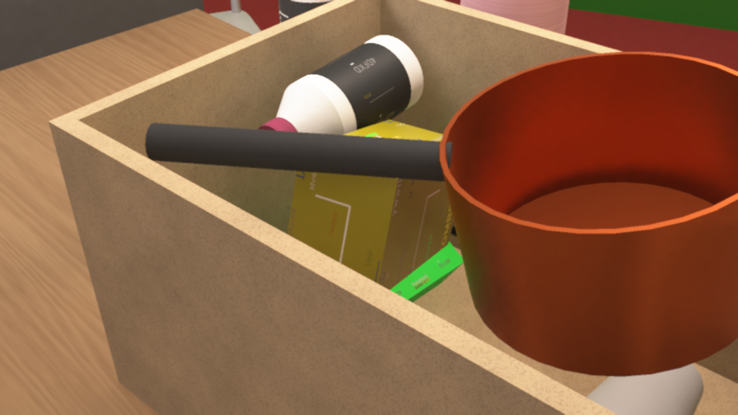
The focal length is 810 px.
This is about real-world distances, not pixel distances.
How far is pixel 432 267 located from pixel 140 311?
9.12 inches

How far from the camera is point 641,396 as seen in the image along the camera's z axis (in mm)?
496

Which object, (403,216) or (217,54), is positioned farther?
(217,54)

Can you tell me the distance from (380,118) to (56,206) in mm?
385

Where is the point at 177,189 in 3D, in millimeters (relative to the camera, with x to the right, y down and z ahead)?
(-98, -9, 415)

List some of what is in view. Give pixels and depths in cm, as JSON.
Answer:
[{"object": "pot", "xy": [565, 174], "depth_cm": 52.9}, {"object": "bottle", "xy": [352, 90], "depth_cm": 54.9}]

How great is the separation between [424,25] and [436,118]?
0.078 metres

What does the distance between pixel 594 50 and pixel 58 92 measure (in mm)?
688

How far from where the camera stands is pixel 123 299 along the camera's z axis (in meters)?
0.522

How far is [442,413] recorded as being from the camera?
1.130ft

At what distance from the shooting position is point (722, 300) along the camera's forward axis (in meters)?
0.387

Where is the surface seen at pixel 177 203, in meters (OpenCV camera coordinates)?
(-0.098, -0.002, 0.416)

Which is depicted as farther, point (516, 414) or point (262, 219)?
point (262, 219)

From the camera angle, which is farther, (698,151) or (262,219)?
(262,219)

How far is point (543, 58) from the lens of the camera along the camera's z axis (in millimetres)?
575

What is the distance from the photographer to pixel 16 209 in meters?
0.786

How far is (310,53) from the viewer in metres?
0.612

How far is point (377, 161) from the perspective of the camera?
441 mm
